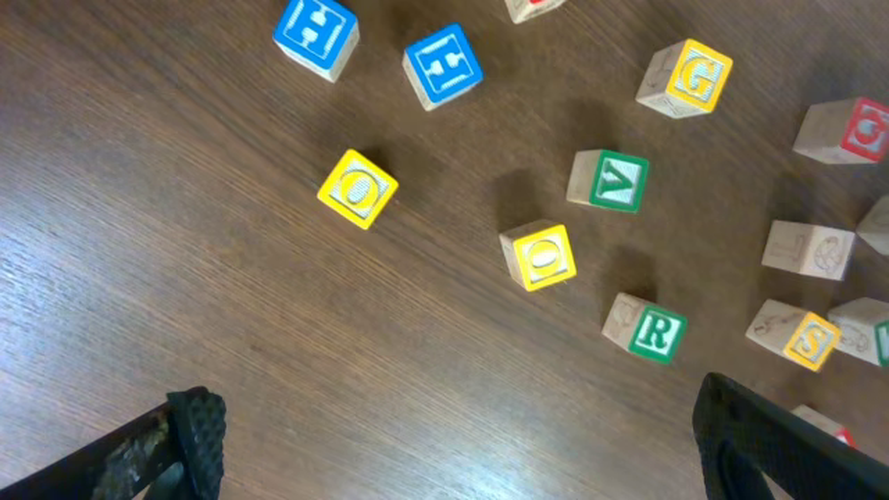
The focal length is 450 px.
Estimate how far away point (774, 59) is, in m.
0.28
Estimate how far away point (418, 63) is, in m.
0.22
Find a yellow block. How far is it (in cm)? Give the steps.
Location: (359, 188)
Edge pixels: (332, 171), (383, 207)
Span in the image = sqrt((383 - 332)^2 + (207 - 171)^2) = 62 px
Physical span ≈ 3.1 cm
Depth = focal length * physical span / span in the image = 450 * 3.1 / 62 = 22.5 cm
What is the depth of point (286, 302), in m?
0.26
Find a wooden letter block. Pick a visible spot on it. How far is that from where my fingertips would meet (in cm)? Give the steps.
Where the fingertips would meet: at (439, 410), depth ≈ 9.5 cm
Wooden letter block: at (841, 138), depth ≈ 26.1 cm
Ahead = object depth - fingertip depth = 26.1 - 9.5 = 16.6 cm
Right of the fingertips ≈ 23.3 cm
Down from the fingertips ≈ -10.0 cm
Straight-line distance = sqrt(ahead^2 + right^2 + down^2) = sqrt(16.6^2 + 23.3^2 + (-10.0)^2) = 30.3 cm
